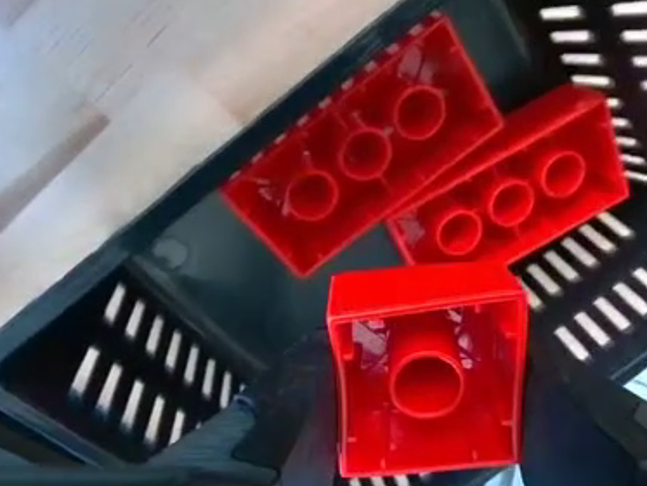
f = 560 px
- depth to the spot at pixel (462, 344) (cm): 9.9
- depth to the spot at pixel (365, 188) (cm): 14.5
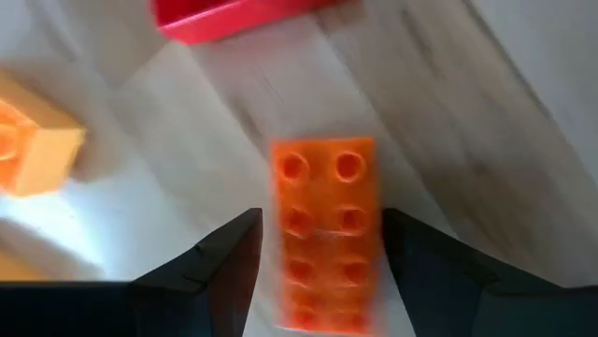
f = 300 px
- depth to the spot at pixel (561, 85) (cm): 9.0
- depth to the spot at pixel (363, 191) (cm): 9.1
